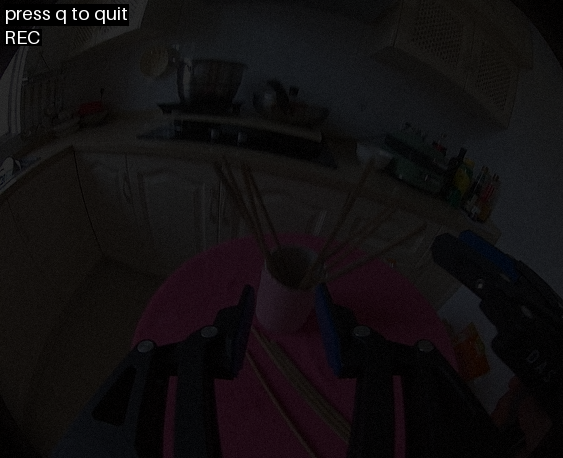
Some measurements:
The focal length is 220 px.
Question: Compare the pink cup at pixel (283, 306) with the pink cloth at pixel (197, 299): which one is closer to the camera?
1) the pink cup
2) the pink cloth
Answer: 1) the pink cup

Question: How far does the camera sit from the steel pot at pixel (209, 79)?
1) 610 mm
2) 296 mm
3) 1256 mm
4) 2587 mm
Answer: 1) 610 mm

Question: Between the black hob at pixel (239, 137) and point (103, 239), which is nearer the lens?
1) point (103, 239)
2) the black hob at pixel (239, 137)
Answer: 2) the black hob at pixel (239, 137)

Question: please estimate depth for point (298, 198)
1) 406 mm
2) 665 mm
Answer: 2) 665 mm

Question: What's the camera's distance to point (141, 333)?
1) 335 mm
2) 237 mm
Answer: 2) 237 mm

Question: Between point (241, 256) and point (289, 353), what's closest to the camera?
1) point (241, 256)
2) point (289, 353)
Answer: 2) point (289, 353)

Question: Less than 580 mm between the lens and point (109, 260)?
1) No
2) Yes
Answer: 1) No

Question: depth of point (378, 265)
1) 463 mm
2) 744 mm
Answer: 1) 463 mm

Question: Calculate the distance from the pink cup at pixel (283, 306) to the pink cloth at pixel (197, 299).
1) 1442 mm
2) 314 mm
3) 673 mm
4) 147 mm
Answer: 4) 147 mm

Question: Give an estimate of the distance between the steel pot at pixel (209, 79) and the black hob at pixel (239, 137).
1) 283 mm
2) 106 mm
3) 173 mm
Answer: 1) 283 mm

